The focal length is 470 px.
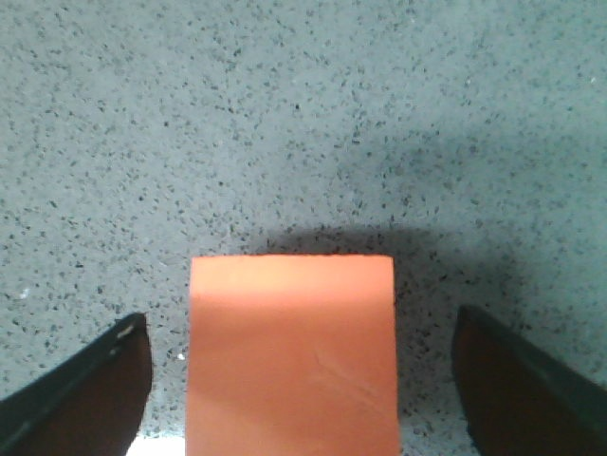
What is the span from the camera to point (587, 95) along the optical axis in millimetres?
213

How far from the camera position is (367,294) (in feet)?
0.45

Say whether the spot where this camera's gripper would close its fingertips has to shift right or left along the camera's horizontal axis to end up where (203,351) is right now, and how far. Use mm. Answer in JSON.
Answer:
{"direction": "left", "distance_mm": 30}

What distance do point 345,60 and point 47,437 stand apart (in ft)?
0.63

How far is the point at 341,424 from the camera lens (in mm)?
127

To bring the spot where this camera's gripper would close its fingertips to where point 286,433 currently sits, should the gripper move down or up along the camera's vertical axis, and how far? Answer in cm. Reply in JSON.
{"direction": "down", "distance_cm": 2.6}

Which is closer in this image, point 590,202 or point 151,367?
point 151,367

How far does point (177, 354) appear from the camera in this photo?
0.19 metres

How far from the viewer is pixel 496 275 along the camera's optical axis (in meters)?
0.20

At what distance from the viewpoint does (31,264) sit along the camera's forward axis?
0.20 metres

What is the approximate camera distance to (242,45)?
0.731 feet

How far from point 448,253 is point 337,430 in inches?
3.87

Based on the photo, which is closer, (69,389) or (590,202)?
(69,389)

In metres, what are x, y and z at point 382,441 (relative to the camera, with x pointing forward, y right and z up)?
(0.126, 0.022, -0.060)

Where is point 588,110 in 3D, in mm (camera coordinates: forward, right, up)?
(211, 129, 48)

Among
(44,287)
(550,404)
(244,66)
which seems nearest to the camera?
(550,404)

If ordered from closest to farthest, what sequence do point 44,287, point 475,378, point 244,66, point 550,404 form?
point 550,404, point 475,378, point 44,287, point 244,66

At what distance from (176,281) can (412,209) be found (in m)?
0.10

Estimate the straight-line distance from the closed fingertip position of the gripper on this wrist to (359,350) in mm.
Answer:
21

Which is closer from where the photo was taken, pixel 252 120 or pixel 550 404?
pixel 550 404

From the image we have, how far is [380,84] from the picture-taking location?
0.22 meters

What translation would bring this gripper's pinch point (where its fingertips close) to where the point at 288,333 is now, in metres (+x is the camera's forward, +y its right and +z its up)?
(0.017, -0.006, -0.001)

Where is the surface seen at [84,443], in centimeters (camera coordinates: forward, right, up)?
(8.1, -3.7, -3.9)

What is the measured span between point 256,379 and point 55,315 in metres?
0.11

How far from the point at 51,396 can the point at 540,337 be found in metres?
0.18

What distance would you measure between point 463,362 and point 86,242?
162mm

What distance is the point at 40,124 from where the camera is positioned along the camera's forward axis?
0.707ft
